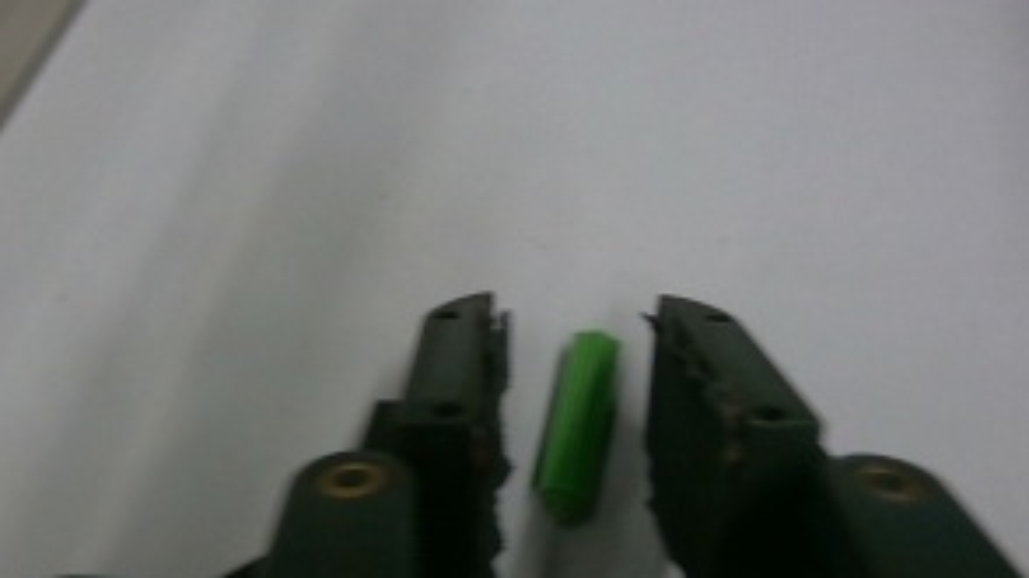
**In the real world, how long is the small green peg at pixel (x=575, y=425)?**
Maybe 2.8 centimetres.

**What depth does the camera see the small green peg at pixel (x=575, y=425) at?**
10.7 centimetres or so.

